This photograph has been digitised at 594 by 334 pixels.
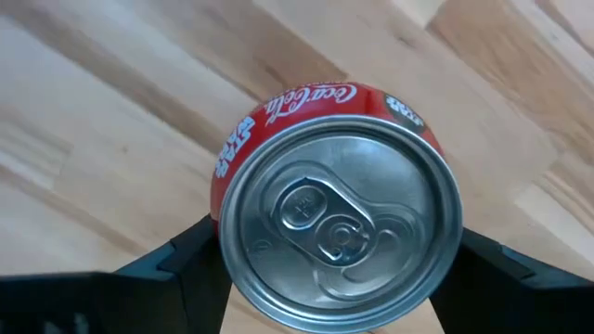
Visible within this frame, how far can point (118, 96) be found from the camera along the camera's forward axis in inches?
7.02

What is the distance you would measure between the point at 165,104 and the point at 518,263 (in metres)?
0.18

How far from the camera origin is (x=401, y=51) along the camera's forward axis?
0.554 feet

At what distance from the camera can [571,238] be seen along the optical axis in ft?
0.67

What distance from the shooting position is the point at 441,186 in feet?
0.24

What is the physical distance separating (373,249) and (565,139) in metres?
0.18

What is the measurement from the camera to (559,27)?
0.16 meters

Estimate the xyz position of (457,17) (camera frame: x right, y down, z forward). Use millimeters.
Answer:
(85, -83, 163)

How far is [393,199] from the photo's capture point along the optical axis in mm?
75

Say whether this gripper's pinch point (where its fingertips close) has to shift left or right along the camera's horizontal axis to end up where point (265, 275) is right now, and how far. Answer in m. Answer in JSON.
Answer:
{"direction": "left", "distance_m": 0.020}

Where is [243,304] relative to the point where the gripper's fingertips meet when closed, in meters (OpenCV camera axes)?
(-0.054, 0.085, 0.116)

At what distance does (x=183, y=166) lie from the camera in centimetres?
19.2

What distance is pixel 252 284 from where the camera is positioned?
79mm

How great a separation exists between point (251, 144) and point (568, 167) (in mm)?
216

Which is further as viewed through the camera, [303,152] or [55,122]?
[55,122]

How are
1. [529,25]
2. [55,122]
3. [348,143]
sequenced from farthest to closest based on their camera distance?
1. [55,122]
2. [529,25]
3. [348,143]

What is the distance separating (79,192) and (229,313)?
136 millimetres

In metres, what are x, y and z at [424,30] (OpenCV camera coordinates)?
(0.068, -0.076, 0.165)

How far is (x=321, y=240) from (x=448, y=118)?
0.465 ft

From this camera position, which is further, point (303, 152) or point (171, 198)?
point (171, 198)

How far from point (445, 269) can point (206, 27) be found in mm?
164

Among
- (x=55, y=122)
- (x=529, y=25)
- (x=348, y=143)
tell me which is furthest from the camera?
(x=55, y=122)

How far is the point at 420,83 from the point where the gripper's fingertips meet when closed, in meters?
0.11

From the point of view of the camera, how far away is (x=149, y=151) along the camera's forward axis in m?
0.19

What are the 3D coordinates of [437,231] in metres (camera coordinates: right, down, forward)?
(0.035, 0.016, 0.076)

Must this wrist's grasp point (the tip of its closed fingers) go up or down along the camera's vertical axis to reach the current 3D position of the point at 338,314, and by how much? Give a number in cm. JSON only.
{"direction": "down", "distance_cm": 2.1}

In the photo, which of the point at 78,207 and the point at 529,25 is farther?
the point at 78,207
